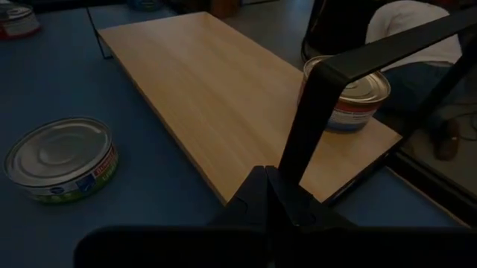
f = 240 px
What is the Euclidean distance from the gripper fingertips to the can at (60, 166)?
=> 0.190 metres
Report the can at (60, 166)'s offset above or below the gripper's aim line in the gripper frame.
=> down: 0.042 metres
